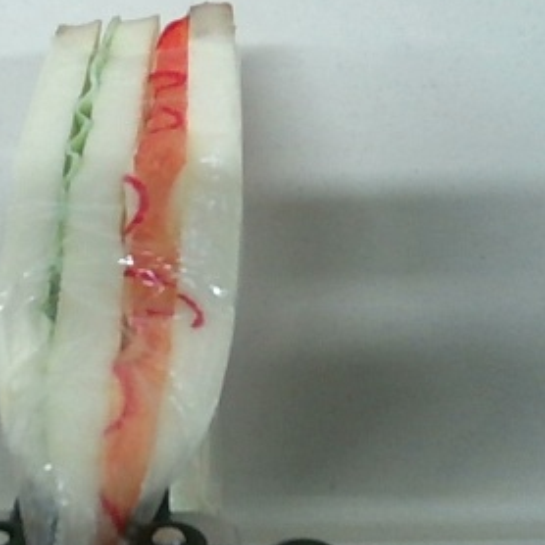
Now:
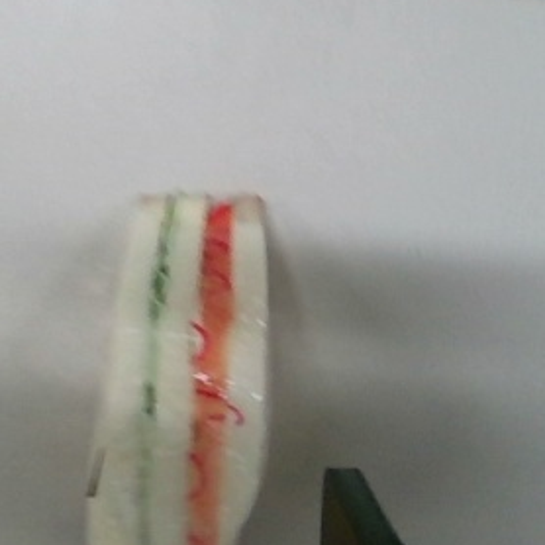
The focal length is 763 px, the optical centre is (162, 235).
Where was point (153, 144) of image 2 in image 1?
out of view
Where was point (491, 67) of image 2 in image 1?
out of view
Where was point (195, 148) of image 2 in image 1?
out of view
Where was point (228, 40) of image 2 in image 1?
out of view
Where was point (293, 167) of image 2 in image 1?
out of view
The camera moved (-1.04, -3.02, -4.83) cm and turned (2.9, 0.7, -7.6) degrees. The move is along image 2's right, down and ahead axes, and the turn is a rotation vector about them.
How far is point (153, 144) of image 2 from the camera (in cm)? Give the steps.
Same point in image 1: out of view, so can't triangulate
Estimated depth ≈ 28.4 cm
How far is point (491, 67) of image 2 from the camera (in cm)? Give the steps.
Same point in image 1: out of view, so can't triangulate
Estimated depth ≈ 27.1 cm
